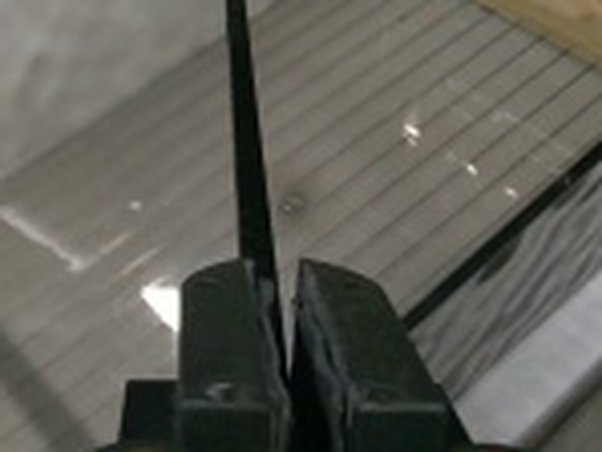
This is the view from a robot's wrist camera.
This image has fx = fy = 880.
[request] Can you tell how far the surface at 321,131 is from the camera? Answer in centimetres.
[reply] Around 29.1 cm.
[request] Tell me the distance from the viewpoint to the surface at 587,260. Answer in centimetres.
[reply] Maybe 23.9 cm.
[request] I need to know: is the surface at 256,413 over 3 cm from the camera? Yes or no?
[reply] Yes
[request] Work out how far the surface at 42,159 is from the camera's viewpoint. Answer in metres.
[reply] It's 0.283 m away.
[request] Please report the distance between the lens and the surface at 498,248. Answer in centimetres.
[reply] Maybe 17.0 cm.
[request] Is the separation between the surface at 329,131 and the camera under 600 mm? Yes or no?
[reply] Yes
